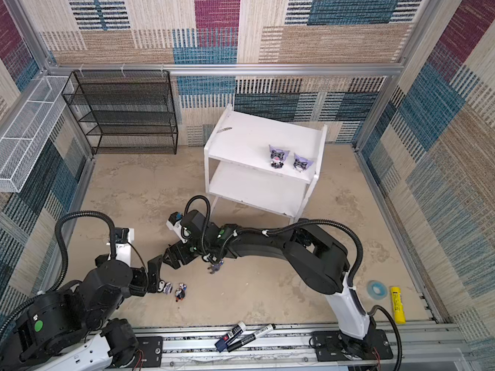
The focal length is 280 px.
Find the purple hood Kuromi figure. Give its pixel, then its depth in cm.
(300, 164), 68.0 cm
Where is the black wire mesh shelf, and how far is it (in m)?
(120, 116), 1.140 m
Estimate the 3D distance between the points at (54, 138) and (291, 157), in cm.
83.5
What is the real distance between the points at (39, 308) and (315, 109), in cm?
108.8
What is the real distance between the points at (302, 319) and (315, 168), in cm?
44.3
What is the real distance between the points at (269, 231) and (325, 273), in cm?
13.4
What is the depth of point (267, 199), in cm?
86.6
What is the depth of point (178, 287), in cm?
85.2
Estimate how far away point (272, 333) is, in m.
0.78
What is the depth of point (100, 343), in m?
0.63
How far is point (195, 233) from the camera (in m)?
0.74
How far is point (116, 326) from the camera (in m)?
0.67
